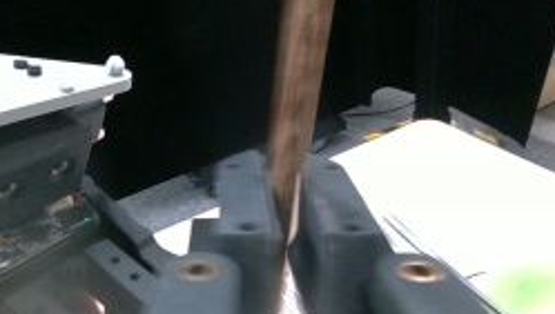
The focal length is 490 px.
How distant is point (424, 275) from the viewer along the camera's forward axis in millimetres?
72

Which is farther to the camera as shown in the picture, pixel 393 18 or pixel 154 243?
pixel 393 18

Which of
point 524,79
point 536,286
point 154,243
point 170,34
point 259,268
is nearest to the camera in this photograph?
point 259,268

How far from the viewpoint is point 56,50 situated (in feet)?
3.593

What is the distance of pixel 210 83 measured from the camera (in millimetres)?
1368

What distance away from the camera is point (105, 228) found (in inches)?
7.10

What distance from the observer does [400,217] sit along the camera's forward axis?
0.489 metres

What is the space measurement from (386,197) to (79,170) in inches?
15.58

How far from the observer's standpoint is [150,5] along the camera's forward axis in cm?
116.9

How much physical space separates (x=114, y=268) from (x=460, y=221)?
15.18 inches

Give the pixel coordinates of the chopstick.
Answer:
(310, 32)

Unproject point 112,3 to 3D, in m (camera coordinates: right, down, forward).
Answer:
(-0.391, -0.364, 1.117)

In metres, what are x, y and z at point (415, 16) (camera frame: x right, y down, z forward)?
(0.464, -0.477, 1.693)

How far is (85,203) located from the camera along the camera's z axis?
0.583 feet

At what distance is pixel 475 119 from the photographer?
5.199 feet

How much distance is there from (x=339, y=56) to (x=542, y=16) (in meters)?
0.573

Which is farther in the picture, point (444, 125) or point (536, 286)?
point (444, 125)

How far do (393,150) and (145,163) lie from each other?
3.068 ft
